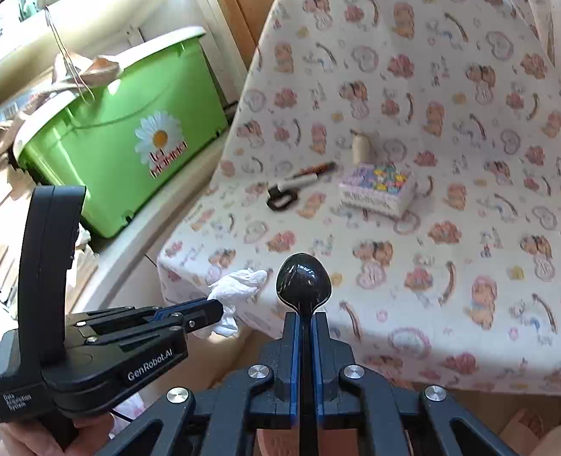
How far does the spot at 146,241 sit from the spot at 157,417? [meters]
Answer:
0.415 metres.
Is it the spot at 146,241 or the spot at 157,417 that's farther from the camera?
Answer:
The spot at 146,241.
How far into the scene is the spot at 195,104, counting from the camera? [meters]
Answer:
0.501 metres.
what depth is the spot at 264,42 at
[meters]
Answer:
0.289 metres.
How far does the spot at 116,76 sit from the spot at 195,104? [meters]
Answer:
0.221 metres.
